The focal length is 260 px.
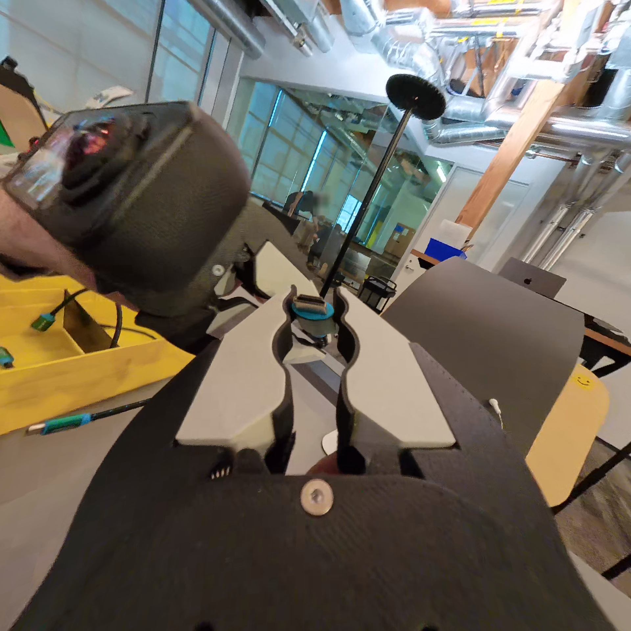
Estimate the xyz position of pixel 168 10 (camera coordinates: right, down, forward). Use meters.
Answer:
(-2.016, -4.170, 3.622)

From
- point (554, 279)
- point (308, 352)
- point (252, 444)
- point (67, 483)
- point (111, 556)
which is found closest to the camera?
point (111, 556)

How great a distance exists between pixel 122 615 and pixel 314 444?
0.482m

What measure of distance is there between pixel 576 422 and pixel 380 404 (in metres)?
0.475

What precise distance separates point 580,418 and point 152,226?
54.2 cm

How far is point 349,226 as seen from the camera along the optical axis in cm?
467.1

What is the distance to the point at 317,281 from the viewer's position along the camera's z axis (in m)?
4.631

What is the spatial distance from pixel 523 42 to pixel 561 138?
0.833m

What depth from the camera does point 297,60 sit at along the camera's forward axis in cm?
356.8

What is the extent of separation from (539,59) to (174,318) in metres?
3.129

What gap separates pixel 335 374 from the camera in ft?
2.400

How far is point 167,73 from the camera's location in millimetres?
3950

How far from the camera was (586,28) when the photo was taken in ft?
5.061

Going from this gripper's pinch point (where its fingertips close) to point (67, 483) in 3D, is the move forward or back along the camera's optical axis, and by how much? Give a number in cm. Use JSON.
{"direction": "forward", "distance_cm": 13.4}

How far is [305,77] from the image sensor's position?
3.506 metres

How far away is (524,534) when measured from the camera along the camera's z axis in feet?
0.159

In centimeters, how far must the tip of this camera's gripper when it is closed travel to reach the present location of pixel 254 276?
3.8

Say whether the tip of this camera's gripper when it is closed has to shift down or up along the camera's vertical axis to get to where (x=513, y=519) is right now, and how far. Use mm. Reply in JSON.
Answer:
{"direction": "down", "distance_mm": 53}

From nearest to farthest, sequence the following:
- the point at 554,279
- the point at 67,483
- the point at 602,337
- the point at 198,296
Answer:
the point at 198,296
the point at 67,483
the point at 602,337
the point at 554,279

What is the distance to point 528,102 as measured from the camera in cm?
217.7

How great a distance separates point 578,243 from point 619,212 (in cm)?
47.8

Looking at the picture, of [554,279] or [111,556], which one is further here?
[554,279]

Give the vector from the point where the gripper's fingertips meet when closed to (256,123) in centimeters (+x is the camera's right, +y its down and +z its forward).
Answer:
(-108.4, -353.4, 473.8)

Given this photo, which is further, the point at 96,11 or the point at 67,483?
the point at 96,11

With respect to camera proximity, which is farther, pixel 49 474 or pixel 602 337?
pixel 602 337

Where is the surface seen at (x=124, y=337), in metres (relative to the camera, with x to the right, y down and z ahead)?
(-0.374, 0.043, 0.517)

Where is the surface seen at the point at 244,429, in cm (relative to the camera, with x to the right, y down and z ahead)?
(-1.7, 2.8, 6.5)
